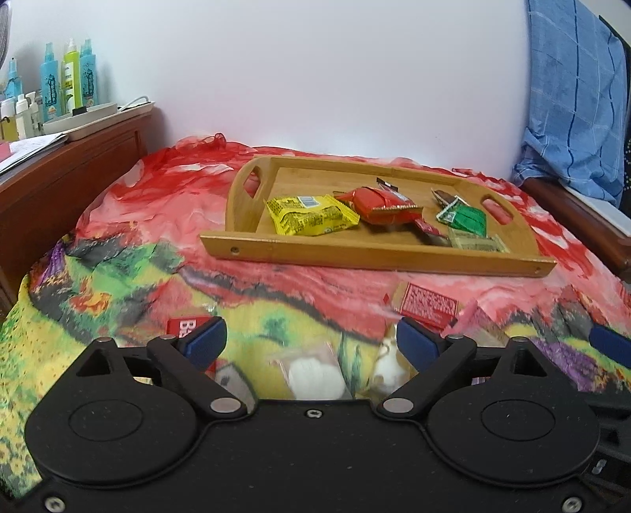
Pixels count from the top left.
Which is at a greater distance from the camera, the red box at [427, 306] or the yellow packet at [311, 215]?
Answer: The yellow packet
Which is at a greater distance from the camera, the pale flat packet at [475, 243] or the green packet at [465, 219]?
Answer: The green packet
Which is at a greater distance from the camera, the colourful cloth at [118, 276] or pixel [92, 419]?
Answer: The colourful cloth at [118, 276]
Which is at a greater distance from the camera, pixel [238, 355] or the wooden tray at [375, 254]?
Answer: The wooden tray at [375, 254]
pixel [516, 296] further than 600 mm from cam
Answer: No
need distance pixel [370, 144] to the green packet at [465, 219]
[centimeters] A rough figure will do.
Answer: 41 cm
